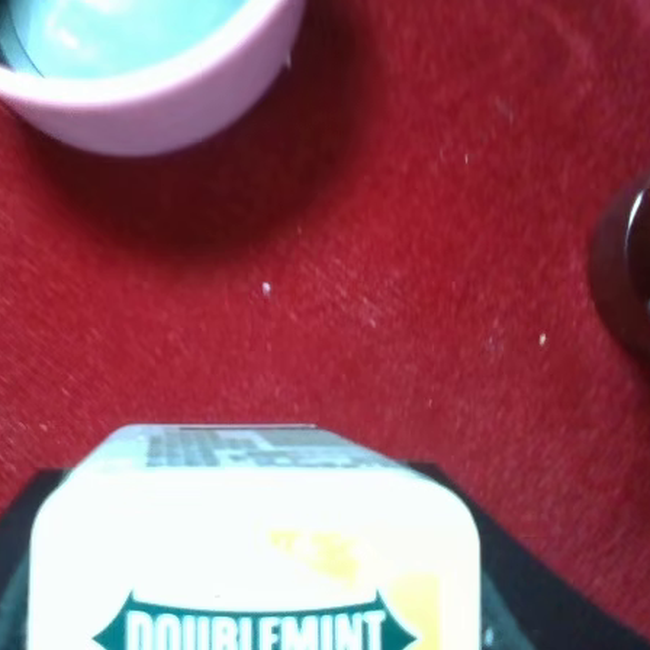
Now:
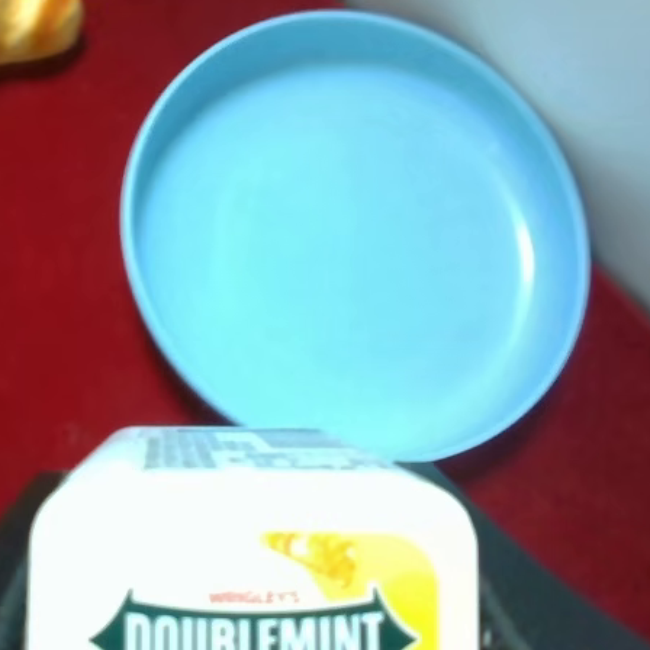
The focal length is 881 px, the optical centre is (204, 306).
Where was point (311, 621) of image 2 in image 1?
moved
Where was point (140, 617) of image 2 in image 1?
moved
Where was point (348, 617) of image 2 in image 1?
moved
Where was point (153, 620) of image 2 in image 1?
moved
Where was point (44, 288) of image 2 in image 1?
out of view
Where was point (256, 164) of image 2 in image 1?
out of view
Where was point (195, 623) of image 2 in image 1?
moved
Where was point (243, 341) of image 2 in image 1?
out of view
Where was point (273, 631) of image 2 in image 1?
moved
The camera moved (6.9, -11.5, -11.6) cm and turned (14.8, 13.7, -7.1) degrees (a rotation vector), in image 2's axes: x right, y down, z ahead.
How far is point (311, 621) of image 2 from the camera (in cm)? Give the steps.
Same point in image 1: it moved, so can't triangulate
Estimated depth ≈ 7.9 cm
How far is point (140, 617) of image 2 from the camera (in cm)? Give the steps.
Same point in image 1: it moved, so can't triangulate
Estimated depth ≈ 7.8 cm
